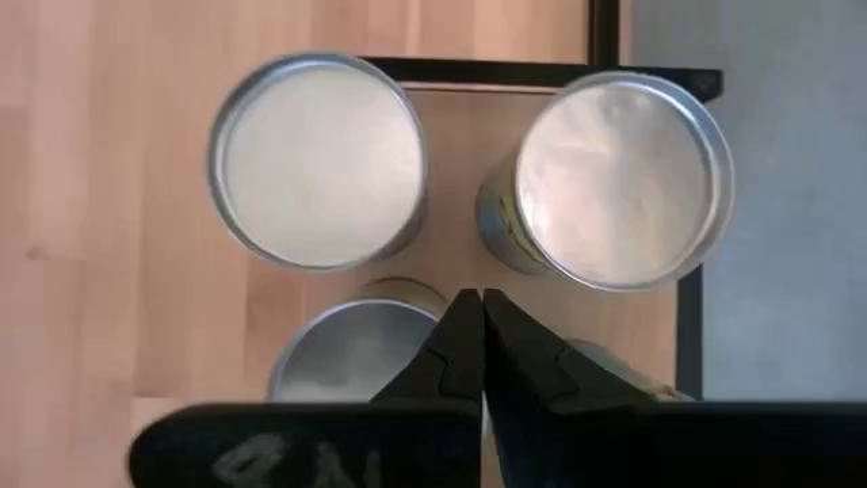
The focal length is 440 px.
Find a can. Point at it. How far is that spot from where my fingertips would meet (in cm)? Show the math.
Where the fingertips would meet: pixel (475, 318), depth ≈ 10.9 cm
Can: pixel (317, 155), depth ≈ 14.1 cm
Forward = object depth − fingertip depth = 14.1 − 10.9 = 3.2 cm
Right of the fingertips ≈ -4.7 cm
Down from the fingertips ≈ -4.7 cm
Total distance = √(forward² + right² + down²) = √(3.2² + (-4.7)² + (-4.7)²) = 7.4 cm
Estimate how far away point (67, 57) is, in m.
0.378
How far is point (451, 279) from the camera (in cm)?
23.2
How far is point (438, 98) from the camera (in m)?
0.232
